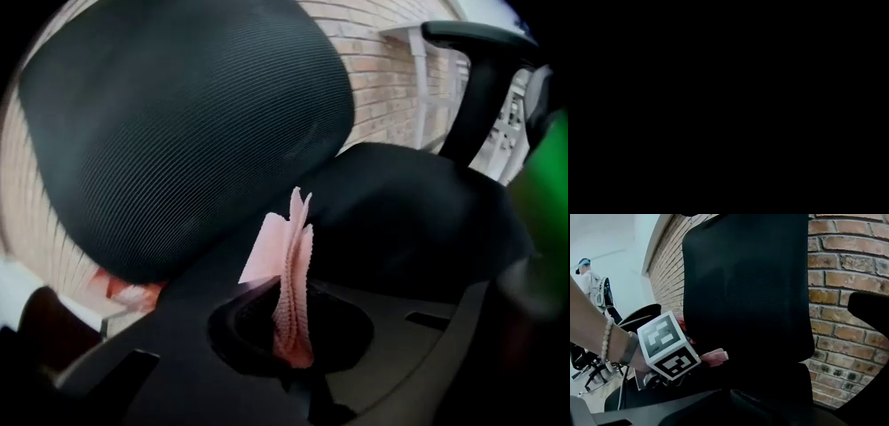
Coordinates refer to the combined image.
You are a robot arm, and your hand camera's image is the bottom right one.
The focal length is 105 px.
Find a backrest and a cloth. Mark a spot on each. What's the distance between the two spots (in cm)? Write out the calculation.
Backrest: pixel (745, 274), depth ≈ 28.5 cm
Cloth: pixel (715, 356), depth ≈ 28.9 cm
Gap in the image plane ≈ 25.5 cm
Depth gap = 28.9 − 28.5 = 0.4 cm
Straight-line distance = √(gap in the image plane² + depth gap²) = √(25.5² + 0.4²) = 25.5 cm
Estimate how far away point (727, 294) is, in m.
0.329
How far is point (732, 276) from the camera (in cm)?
31.0
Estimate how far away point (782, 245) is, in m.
0.210
